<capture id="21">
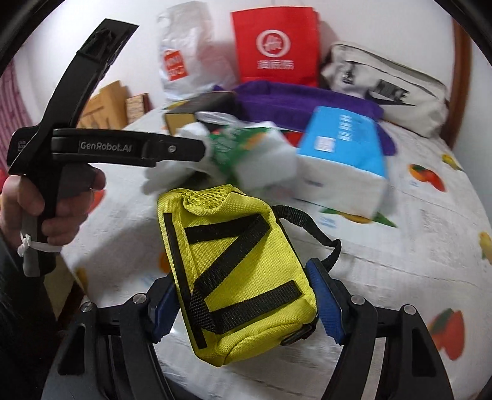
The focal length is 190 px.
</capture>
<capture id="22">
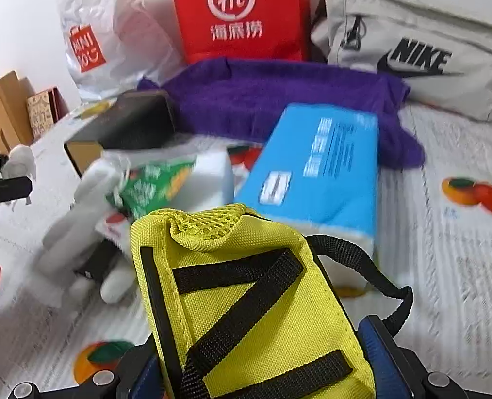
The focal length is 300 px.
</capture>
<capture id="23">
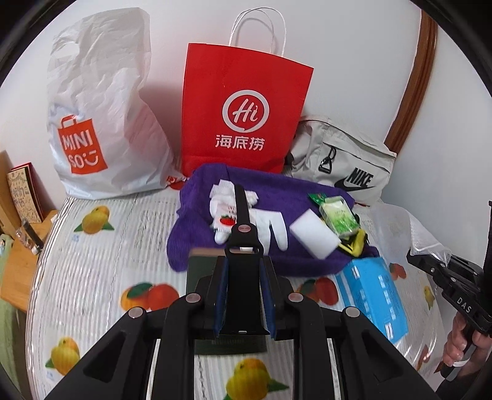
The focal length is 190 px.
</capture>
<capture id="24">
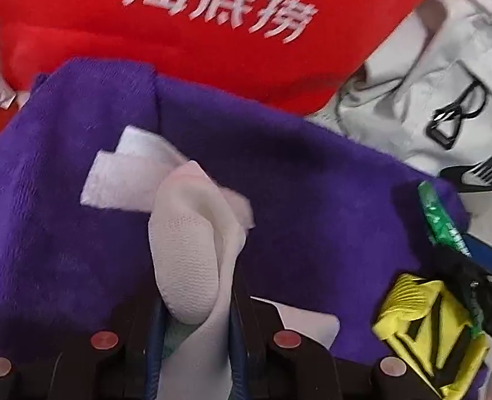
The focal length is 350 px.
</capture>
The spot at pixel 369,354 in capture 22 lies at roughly 0.086 meters from the camera.
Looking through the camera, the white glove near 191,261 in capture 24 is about 0.095 meters away.
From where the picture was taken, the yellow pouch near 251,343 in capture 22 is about 0.099 meters away.
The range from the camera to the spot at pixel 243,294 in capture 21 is 0.095 meters.
